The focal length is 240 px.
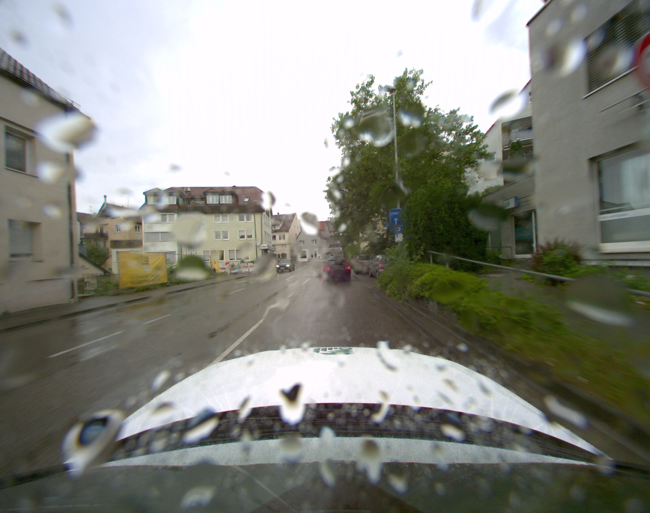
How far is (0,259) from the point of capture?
292 inches

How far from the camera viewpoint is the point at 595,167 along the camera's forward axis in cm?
629

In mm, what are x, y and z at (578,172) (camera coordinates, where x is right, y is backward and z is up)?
(6650, -6486, 2181)

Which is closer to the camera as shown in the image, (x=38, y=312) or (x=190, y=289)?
(x=38, y=312)

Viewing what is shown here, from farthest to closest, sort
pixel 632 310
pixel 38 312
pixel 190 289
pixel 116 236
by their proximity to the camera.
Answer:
pixel 116 236, pixel 190 289, pixel 38 312, pixel 632 310

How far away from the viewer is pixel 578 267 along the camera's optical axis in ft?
17.4

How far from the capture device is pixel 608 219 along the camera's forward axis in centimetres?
609

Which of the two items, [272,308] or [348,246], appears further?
[348,246]

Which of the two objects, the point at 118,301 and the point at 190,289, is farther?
the point at 190,289

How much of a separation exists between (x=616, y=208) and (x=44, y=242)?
57.8 feet

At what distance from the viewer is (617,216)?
589cm

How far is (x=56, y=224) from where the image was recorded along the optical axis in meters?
8.99

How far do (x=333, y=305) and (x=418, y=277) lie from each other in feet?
8.74

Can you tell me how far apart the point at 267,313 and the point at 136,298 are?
7718 mm

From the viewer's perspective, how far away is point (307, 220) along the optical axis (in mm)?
70582

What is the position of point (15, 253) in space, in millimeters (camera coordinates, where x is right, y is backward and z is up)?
(-10335, -8017, 46)

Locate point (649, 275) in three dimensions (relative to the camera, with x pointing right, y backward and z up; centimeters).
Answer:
(590, -448, -36)

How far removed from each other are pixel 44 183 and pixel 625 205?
17.4 meters

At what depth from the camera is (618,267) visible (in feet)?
19.2

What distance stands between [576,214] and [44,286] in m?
17.0

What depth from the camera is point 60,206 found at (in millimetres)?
9162

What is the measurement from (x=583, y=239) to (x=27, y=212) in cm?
1697

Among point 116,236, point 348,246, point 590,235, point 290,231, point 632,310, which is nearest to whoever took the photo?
point 632,310
